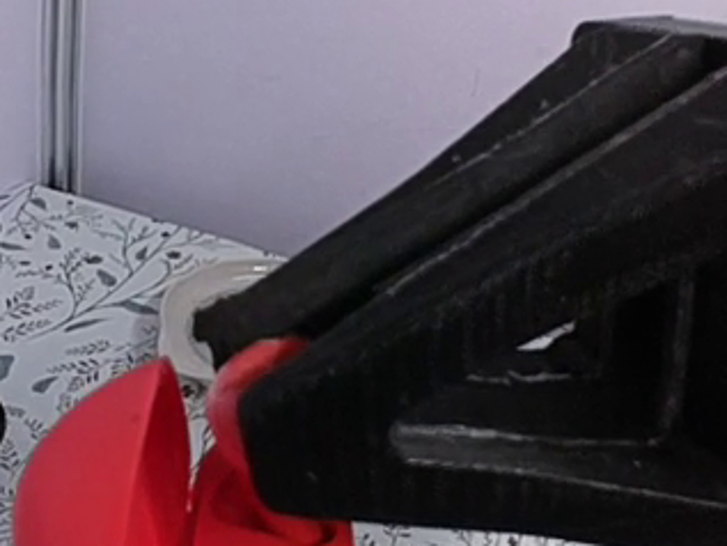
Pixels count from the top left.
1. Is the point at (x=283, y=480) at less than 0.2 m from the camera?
Yes
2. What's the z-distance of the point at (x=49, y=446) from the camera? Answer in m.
0.084
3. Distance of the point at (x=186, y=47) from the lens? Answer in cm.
72.9
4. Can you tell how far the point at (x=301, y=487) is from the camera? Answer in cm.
8.2
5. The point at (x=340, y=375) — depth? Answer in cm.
7.7
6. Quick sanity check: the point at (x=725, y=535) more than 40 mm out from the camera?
Yes
